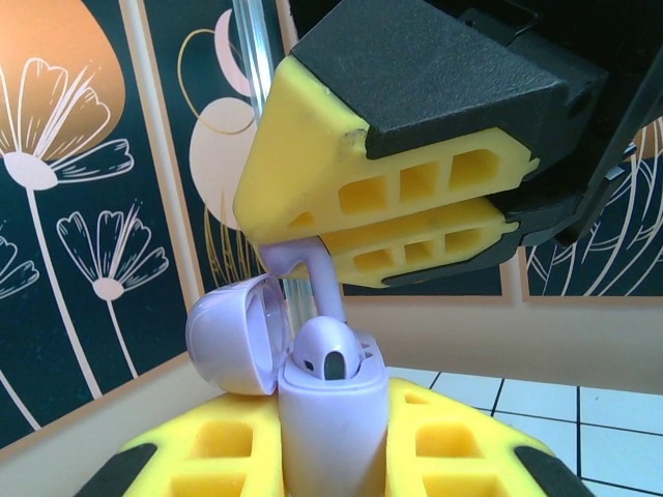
how far away is the lilac earbud at <325, 281> from point <322, 432>
[millimeters]

32 mm.

How far into the scene is the lilac earbud at <325, 281>, counting from the camera (millimeters)?

88 mm.

What's the distance between the lilac charging case at <330, 413> and the lid at <232, 348> (millimeters)?

20 mm.

Taking 31 mm as the threshold, is the lilac charging case at <330, 413> beyond it from the camera? Return a boolean.

True

Which one is more in the foreground, point <146, 391> or the lid at <232, 348>?

The lid at <232, 348>.

What's the depth of point <322, 432> in this frame (millimeters)?

64 mm.

How far is point <553, 110> away from point <543, 130> (millimeters)?

4 mm.

